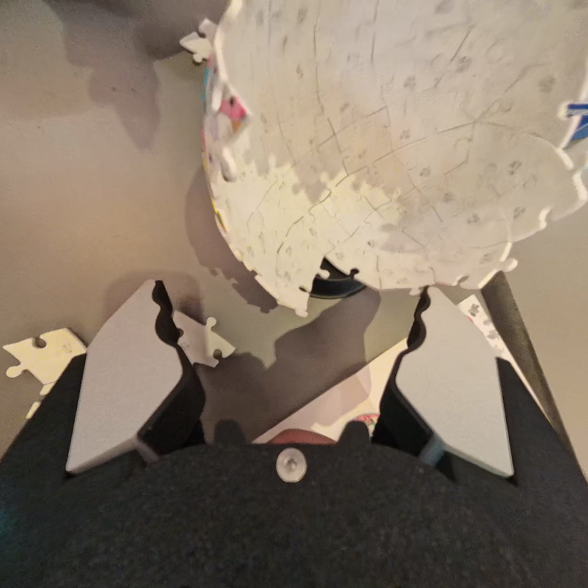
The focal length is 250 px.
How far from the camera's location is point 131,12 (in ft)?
0.541

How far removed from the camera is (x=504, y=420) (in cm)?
6.1

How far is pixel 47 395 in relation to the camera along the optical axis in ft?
0.213

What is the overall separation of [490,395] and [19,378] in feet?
0.684

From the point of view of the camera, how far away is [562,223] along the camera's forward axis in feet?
0.645

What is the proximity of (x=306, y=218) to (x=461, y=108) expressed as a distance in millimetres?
74

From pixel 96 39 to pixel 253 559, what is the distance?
0.267 m

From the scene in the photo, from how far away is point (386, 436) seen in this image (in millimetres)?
151

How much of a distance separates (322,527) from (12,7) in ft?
0.995

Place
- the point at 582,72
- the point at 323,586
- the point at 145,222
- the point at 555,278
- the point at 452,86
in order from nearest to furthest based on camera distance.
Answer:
the point at 323,586
the point at 582,72
the point at 452,86
the point at 145,222
the point at 555,278

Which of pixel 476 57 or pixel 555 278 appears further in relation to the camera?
pixel 555 278

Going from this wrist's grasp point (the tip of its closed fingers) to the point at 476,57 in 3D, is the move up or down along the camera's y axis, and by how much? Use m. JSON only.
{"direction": "up", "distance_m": 0.071}

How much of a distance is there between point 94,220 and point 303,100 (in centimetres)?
13.5

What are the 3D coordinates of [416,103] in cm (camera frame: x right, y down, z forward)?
(5.0, -7.8, 10.1)

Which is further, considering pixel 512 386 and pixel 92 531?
pixel 512 386

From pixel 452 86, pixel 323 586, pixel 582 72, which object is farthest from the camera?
pixel 452 86

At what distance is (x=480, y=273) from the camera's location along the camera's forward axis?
9.7 centimetres

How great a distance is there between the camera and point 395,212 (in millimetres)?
127

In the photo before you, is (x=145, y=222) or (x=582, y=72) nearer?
(x=582, y=72)

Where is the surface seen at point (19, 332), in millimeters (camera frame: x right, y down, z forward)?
(-147, 21, 132)

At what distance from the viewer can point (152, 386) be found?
0.222ft

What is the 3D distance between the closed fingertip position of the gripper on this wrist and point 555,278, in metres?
0.206

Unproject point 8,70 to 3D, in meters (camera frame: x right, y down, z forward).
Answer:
(-0.171, -0.134, 0.148)

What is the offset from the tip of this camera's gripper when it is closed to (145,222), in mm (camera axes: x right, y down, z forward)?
(-90, -33, 7)

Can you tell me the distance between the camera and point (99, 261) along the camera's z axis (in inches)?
5.63

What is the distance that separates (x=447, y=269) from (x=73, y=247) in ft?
0.647

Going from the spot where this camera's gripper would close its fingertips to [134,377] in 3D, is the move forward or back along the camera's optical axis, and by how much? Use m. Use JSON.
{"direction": "back", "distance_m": 0.073}
